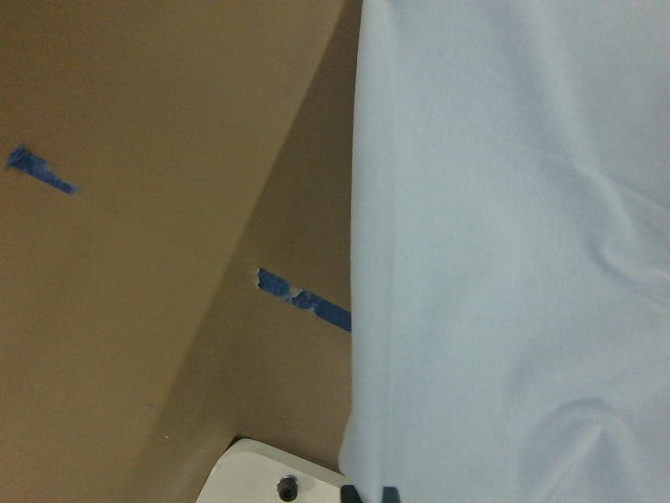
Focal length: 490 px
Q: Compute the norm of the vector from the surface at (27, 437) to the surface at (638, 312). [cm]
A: The segment joining the surface at (27, 437) and the surface at (638, 312) has a length of 36.5 cm.
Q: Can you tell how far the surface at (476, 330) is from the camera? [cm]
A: The estimated depth of the surface at (476, 330) from the camera is 29.1 cm.
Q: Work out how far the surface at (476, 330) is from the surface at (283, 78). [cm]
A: The straight-line distance between the surface at (476, 330) and the surface at (283, 78) is 18.6 cm.
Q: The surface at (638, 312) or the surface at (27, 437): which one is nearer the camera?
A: In this photo, of the surface at (638, 312) and the surface at (27, 437), the one closer to the camera is the surface at (27, 437).
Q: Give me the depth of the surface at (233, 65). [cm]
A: From where the picture was taken, the surface at (233, 65) is about 27.3 cm away.
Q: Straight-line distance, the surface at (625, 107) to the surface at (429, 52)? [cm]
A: The vector from the surface at (625, 107) to the surface at (429, 52) has a length of 13.0 cm.
